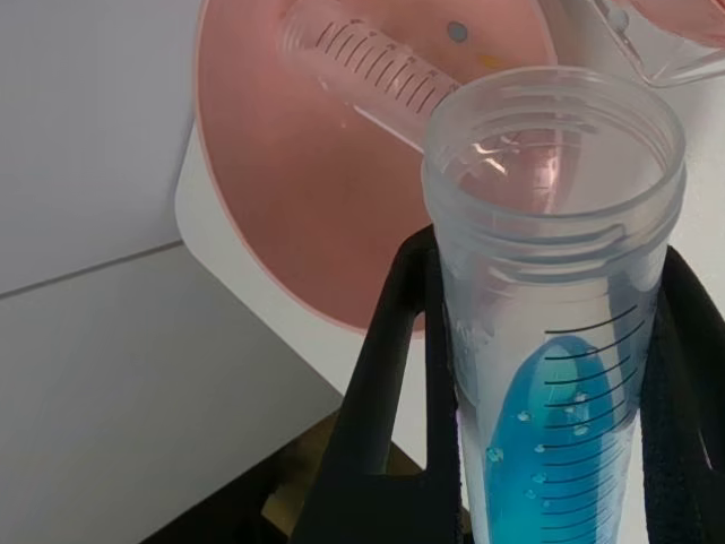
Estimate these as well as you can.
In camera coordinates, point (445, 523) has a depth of 7.4 centimetres.
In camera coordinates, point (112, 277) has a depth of 44.5 centimetres.
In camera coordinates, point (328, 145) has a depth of 31.4 centimetres.
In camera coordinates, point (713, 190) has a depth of 24.9 centimetres.
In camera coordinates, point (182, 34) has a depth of 36.3 centimetres.
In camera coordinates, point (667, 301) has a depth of 10.3 centimetres.
